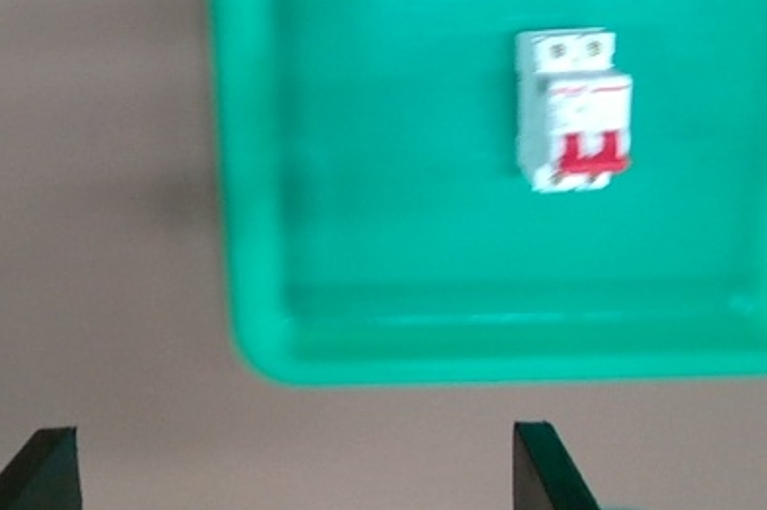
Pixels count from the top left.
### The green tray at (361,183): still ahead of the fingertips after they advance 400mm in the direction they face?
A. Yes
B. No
B

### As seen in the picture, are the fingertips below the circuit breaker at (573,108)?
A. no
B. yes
B

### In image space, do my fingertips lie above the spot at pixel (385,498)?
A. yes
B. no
A

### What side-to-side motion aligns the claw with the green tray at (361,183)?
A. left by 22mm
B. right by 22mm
B

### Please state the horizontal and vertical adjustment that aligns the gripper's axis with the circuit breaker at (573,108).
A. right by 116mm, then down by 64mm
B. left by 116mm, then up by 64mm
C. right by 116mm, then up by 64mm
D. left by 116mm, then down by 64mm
C

